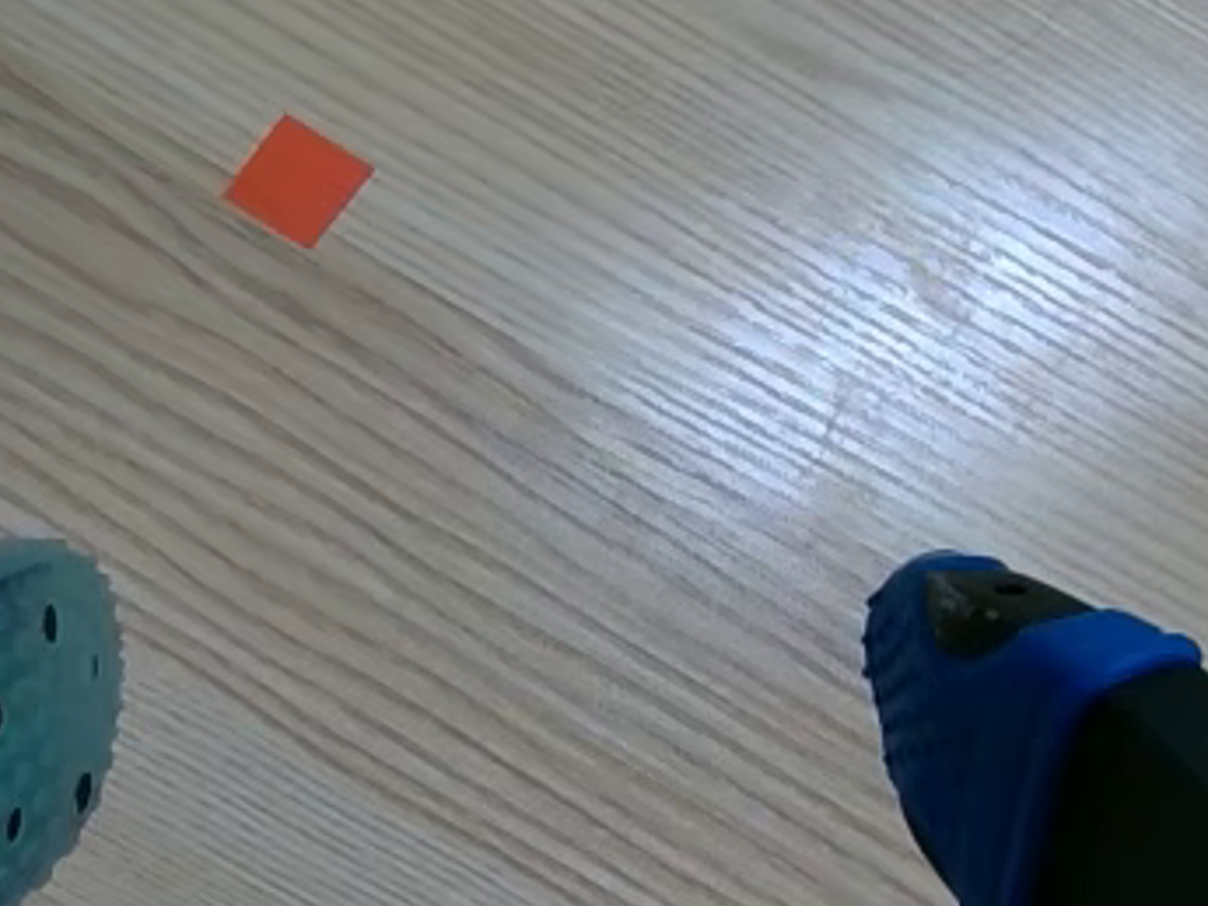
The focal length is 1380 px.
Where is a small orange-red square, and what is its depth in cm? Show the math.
Pixel: (299, 183)
Opposite edges: (256, 152), (342, 213)
Size in pixels = √((342 − 256)² + (213 − 152)²) = 105 px
Real size ≈ 1.9 cm
Depth = focal length × real size ÷ size in pixels = 1380 × 1.9 ÷ 105 = 25.0 cm
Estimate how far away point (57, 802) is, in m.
0.118
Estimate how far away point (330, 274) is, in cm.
25.2
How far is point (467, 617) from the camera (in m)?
0.246
